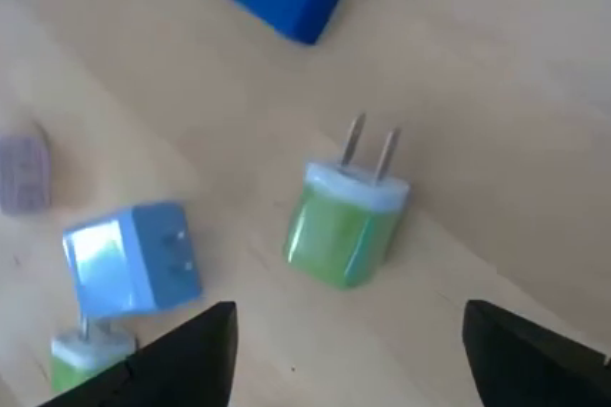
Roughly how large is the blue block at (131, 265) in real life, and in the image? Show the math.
Real size ~ 4.3 cm
Endpoints: (120, 210), (142, 312)
Apparent size = sqrt((142 - 120)**2 + (312 - 210)**2) = 104 px
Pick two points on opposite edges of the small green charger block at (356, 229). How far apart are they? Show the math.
Real size ~ 3.1 cm
Endpoints: (296, 211), (390, 240)
Apparent size = sqrt((390 - 296)**2 + (240 - 211)**2) = 98 px
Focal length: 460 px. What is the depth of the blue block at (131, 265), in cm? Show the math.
Distance = focal length * real size / apparent size = 460 * 4.3 / 104 = 19.0 cm
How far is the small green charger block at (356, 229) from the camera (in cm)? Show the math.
Distance = focal length * real size / apparent size = 460 * 3.1 / 98 = 14.6 cm
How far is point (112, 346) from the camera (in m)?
0.23
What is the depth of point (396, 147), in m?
0.15
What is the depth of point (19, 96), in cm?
26.1
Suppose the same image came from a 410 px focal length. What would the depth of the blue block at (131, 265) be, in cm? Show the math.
Distance = focal length * real size / apparent size = 410 * 4.3 / 104 = 17.0 cm
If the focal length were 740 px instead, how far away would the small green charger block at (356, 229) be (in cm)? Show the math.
Distance = focal length * real size / apparent size = 740 * 3.1 / 98 = 23.4 cm
